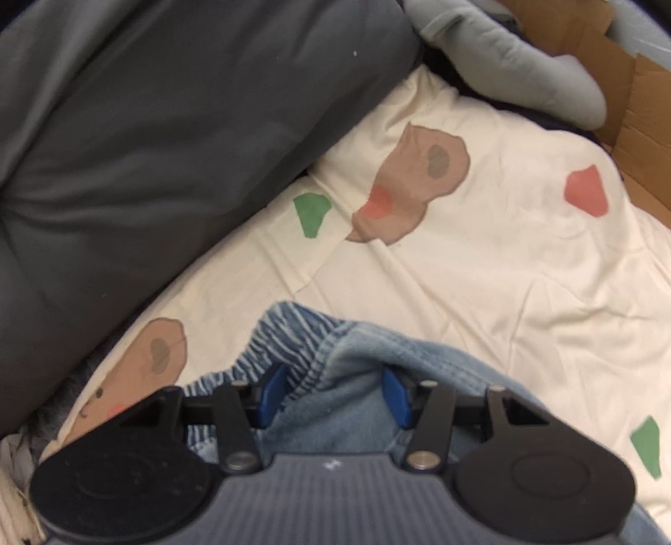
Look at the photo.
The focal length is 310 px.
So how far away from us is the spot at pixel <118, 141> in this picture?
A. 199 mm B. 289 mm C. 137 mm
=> A
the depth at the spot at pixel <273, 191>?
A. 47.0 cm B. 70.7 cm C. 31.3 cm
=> C
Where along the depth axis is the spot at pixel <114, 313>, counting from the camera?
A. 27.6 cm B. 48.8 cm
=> A
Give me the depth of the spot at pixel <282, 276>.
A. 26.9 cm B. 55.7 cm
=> A
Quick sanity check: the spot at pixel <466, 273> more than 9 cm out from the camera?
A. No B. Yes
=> B
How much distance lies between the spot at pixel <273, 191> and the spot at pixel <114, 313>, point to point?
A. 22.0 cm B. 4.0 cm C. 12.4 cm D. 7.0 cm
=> A
